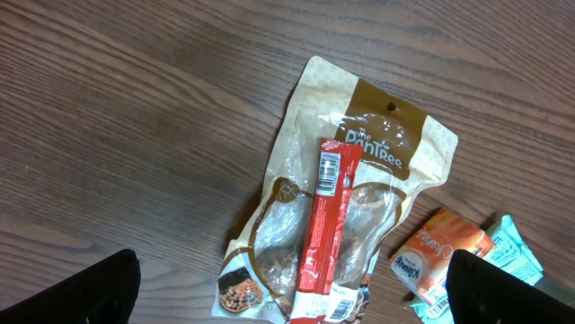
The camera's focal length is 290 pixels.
Q1. How far must I translate sideways so my jaws align with the beige-and-brown Pantree snack bag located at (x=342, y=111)? Measure in metres.
A1. 0.043 meters right

Q2. Please say if the red stick pack is on the left or right of the tool.
A2. Right

Q3. How far is it, along the gripper's heading, from the fingertips to the red stick pack? Measure in metres.
A3. About 0.097 meters

Q4. In the direction the gripper is pointing, how far off is the beige-and-brown Pantree snack bag? Measure in metres.
A4. About 0.154 meters

